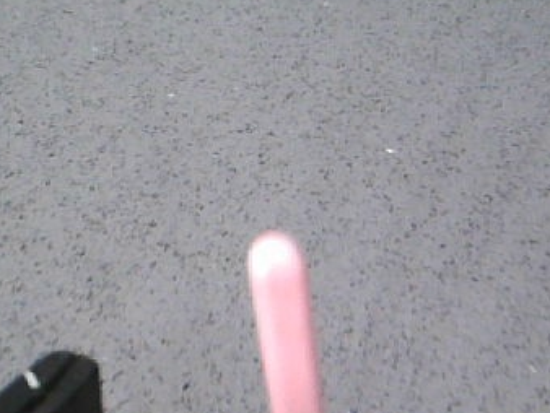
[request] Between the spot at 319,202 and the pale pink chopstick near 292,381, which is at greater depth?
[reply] The spot at 319,202 is the more distant one.
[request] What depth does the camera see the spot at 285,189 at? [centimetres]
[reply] The spot at 285,189 sits about 39.5 cm away.
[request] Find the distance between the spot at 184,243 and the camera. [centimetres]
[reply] Depth: 37.4 cm.
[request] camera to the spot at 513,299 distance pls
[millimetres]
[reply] Approximately 350 mm.
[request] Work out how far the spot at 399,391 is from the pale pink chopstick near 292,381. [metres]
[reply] 0.222 m or so.
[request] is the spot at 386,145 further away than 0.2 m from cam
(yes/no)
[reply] yes
